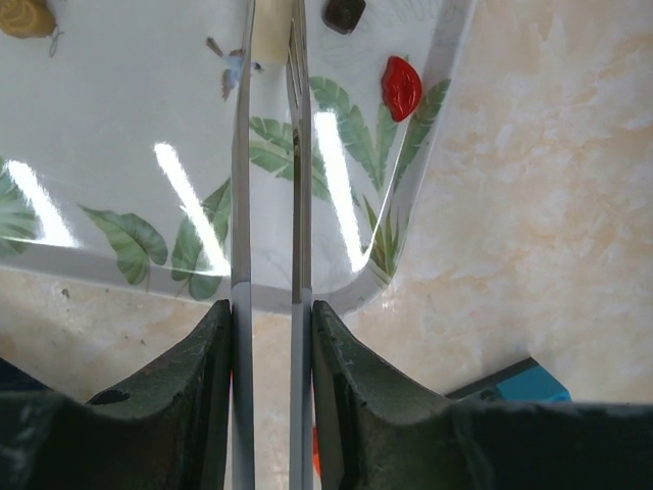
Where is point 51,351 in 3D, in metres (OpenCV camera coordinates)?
(-0.178, 0.069, 0.268)

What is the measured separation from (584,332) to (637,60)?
0.169m

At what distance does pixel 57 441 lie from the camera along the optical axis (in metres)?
0.031

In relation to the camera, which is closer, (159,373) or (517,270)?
(159,373)

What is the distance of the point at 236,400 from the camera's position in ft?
0.392

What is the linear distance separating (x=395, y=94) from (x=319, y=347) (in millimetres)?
172

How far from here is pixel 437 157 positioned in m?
0.263

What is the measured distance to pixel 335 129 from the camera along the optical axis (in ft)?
0.805

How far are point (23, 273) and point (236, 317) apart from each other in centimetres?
20.0

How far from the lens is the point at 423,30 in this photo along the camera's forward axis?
0.237 meters

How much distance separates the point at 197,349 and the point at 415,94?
0.189m

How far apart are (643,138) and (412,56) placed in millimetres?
150

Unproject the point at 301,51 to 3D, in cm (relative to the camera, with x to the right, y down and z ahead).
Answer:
(-1.3, -9.8, 22.4)

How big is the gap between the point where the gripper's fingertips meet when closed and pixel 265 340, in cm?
14.4

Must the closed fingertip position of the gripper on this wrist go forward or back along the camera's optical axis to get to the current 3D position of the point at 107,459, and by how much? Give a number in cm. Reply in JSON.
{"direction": "back", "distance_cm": 10.7}

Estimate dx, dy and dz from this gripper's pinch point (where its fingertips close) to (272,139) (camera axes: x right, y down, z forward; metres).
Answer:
(-0.012, -0.079, 0.094)

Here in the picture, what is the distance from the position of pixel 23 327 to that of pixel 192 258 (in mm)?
120

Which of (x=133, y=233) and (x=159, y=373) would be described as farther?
(x=133, y=233)

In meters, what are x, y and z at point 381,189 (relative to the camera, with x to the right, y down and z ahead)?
(0.031, -0.032, 0.259)

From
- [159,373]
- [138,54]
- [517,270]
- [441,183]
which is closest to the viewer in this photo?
[159,373]

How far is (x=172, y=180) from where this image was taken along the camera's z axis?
0.789ft

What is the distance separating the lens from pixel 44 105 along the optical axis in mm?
220

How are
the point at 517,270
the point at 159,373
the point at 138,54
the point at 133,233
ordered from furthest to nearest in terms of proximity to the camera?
the point at 517,270 > the point at 133,233 > the point at 138,54 > the point at 159,373

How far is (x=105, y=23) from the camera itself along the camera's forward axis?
0.697ft

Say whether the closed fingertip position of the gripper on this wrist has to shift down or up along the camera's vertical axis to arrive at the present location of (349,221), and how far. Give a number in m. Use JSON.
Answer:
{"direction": "up", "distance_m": 0.036}

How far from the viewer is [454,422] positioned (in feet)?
0.112

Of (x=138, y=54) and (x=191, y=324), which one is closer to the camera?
(x=138, y=54)
